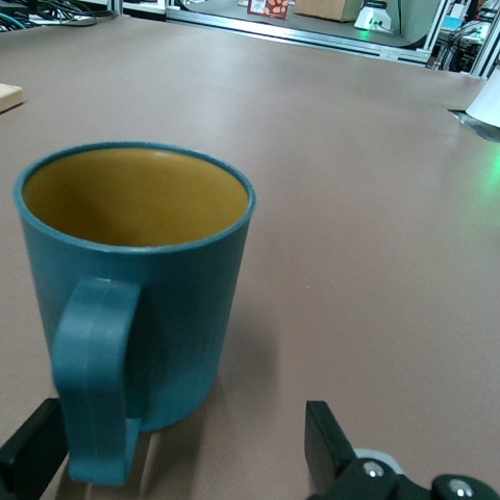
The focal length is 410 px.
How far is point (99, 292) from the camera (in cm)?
10.6
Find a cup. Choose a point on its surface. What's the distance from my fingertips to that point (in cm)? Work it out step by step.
Where the fingertips would meet: at (188, 407), depth ≈ 16.4 cm
Cup: at (134, 226), depth ≈ 17.9 cm
Ahead = object depth - fingertip depth = 17.9 - 16.4 = 1.5 cm
Right of the fingertips ≈ -2.5 cm
Down from the fingertips ≈ -7.5 cm
Straight-line distance = √(ahead² + right² + down²) = √(1.5² + (-2.5)² + (-7.5)²) = 8.0 cm
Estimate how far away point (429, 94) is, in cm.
89.7
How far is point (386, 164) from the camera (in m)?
0.473
